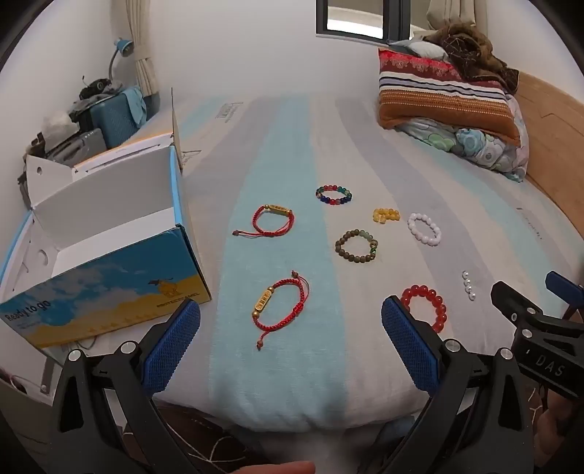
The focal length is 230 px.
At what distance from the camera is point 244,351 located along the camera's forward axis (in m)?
0.211

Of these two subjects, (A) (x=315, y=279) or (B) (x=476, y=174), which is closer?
(A) (x=315, y=279)

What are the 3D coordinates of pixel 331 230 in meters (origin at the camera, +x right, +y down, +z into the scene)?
(0.063, -0.015, 0.337)

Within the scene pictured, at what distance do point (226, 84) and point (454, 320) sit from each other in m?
1.403

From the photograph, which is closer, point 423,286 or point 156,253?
point 156,253

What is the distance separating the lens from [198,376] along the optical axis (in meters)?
0.189

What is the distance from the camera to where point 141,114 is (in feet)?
2.983

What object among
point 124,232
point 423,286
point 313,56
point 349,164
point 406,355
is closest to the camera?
point 406,355

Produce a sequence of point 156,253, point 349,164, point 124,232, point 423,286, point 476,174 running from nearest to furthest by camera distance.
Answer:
point 156,253 → point 423,286 → point 124,232 → point 349,164 → point 476,174

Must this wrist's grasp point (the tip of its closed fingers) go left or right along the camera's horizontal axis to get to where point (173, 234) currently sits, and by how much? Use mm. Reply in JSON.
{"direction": "left", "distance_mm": 97}

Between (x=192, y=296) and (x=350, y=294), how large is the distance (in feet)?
0.607

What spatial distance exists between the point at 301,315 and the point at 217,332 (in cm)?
9.6

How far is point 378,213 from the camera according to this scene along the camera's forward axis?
36.3 cm

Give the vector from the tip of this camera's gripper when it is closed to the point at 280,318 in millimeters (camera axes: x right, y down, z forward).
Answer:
(-10, 52, 108)

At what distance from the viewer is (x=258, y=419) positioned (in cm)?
17.0

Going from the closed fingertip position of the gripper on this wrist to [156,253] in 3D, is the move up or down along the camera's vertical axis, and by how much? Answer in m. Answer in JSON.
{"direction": "up", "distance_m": 0.022}

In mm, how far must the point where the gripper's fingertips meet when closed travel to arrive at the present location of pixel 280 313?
122

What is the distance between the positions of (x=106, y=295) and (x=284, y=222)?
10.44 inches

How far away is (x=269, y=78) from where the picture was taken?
1.009 meters

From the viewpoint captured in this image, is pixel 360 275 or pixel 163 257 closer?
pixel 163 257

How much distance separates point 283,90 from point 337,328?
126.2 cm

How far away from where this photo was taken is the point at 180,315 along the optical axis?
83 mm

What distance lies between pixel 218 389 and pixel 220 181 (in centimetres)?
39.2

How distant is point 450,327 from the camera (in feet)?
0.711

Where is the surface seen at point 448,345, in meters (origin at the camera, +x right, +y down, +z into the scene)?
(0.059, 0.039, 0.062)

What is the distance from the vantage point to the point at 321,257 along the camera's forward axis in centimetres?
30.0

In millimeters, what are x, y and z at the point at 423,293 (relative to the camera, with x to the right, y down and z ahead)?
(177, 72, 255)
